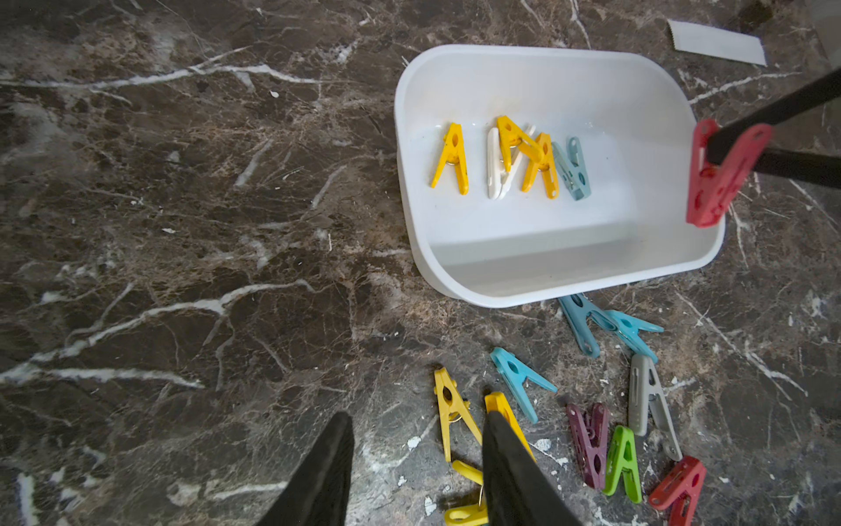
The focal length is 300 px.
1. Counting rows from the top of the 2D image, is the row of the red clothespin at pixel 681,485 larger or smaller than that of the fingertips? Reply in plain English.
The row number is larger for the red clothespin at pixel 681,485.
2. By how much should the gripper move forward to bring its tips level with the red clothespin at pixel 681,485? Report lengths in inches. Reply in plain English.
The red clothespin at pixel 681,485 lies ahead of the gripper tips, along the gripper axis, by 2.7 in.
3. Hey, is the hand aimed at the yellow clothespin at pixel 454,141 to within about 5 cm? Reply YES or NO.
NO
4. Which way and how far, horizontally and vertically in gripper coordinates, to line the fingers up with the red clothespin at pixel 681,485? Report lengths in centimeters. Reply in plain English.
To center the red clothespin at pixel 681,485 on the tool axis, the gripper moves 20.9 cm to the right and 16.1 cm down.
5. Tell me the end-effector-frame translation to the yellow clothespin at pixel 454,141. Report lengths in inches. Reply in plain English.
In gripper coordinates, the offset from the fingertips to the yellow clothespin at pixel 454,141 is 1.2 in to the right, 2.4 in up and 7.8 in forward.
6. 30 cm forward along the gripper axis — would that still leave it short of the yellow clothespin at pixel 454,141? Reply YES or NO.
NO
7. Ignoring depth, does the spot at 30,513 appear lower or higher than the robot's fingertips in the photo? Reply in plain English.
In the photo, the spot at 30,513 appears lower than the robot's fingertips.
